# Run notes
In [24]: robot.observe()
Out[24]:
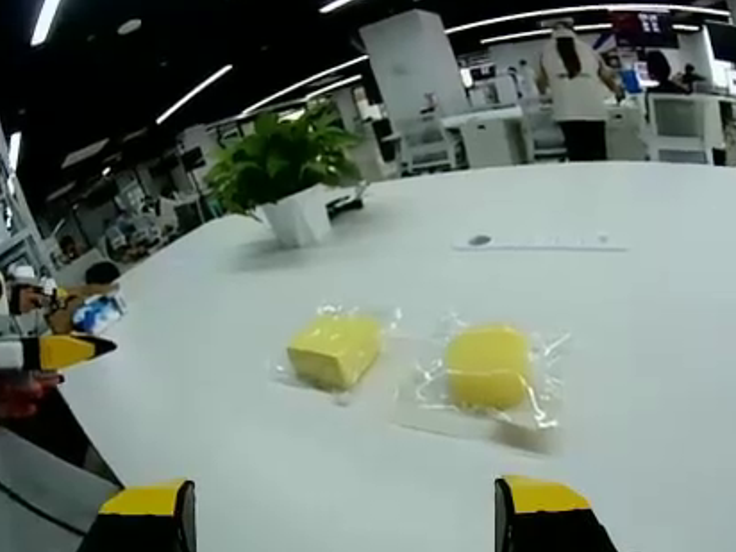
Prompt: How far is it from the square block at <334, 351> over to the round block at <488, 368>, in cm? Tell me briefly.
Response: 16.1cm or so.

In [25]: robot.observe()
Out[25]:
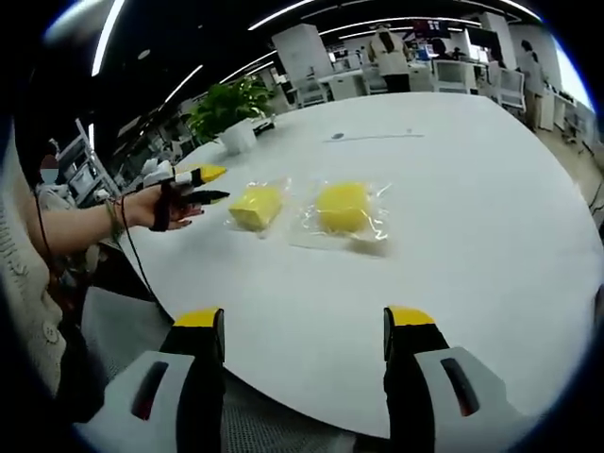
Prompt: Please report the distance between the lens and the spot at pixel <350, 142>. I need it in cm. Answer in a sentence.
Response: The depth is 49.8cm.

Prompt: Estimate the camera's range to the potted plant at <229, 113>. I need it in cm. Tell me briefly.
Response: Roughly 66.0cm.

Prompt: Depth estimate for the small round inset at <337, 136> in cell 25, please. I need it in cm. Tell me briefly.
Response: 56.0cm, roughly.

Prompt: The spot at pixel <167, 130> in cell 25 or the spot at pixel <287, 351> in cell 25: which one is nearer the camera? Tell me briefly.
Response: The spot at pixel <287, 351> in cell 25.

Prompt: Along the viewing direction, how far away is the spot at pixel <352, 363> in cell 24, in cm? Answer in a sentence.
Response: That's 38.3cm.

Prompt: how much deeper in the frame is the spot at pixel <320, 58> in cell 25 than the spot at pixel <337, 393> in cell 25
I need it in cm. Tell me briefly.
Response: Estimated 389.1cm.

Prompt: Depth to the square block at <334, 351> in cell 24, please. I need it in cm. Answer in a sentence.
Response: It's about 38.4cm away.

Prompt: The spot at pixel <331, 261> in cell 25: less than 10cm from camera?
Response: No

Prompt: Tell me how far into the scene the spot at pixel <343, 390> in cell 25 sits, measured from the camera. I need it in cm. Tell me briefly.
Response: Close to 13.9cm.

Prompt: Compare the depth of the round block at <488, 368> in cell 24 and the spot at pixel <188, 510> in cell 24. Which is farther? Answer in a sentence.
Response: My answer is the round block at <488, 368> in cell 24.

